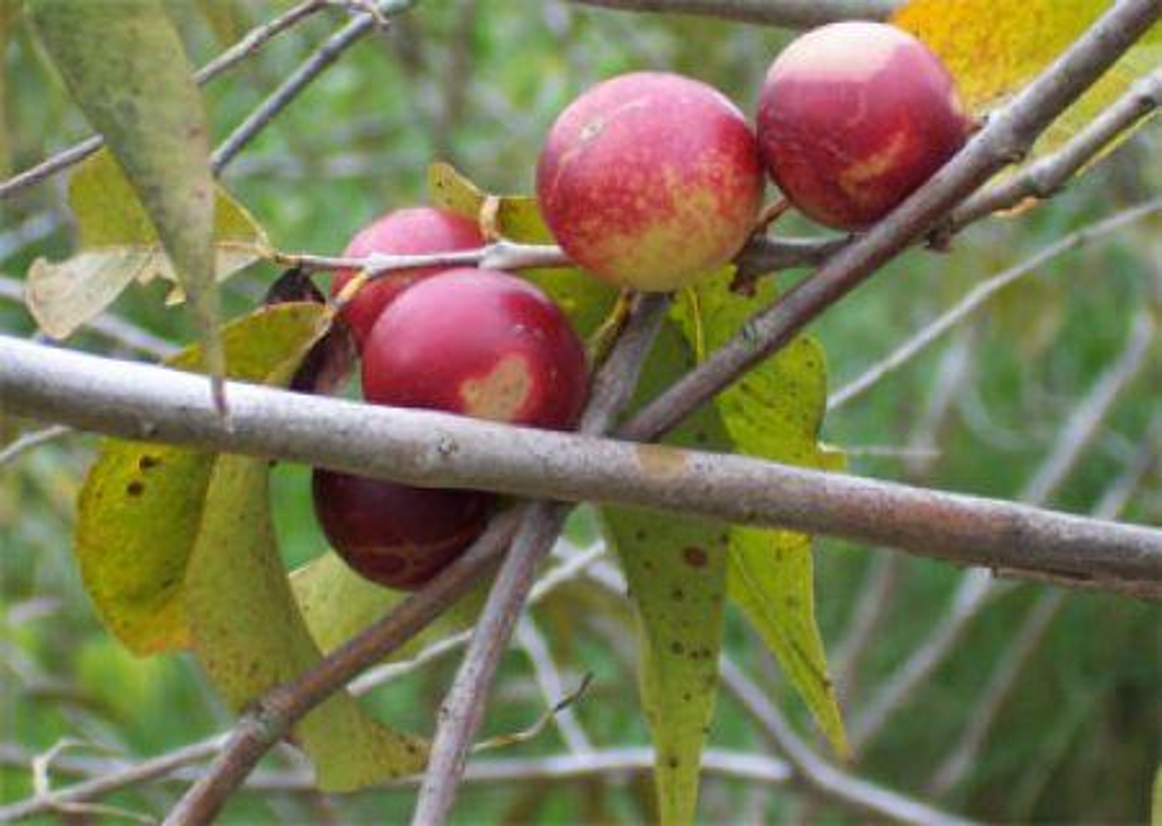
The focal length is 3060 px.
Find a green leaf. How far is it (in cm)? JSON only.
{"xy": [788, 440], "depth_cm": 33.7}
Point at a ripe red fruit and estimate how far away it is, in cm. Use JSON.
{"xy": [649, 181], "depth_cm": 30.7}
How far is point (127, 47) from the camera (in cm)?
25.6
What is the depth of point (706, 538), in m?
0.33
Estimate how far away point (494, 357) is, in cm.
30.9
